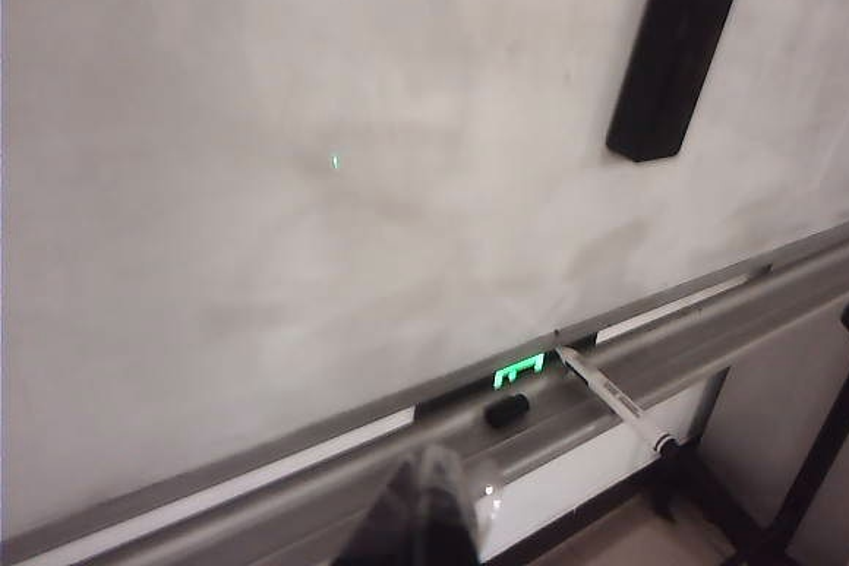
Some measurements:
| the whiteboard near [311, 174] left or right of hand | left |
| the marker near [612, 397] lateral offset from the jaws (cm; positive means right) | +10.5 |
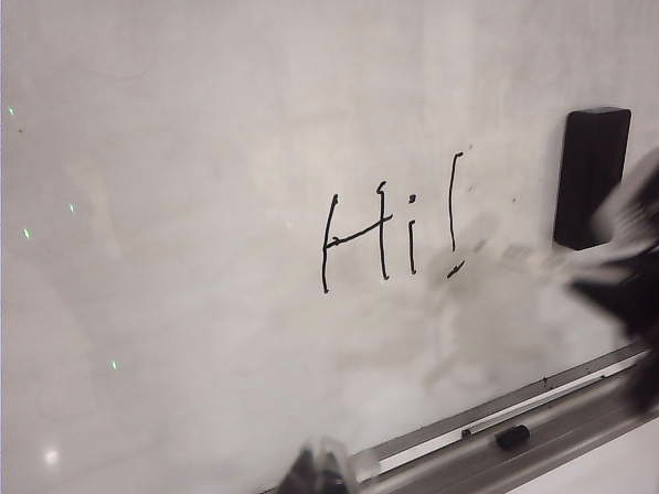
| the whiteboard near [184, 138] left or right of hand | left |
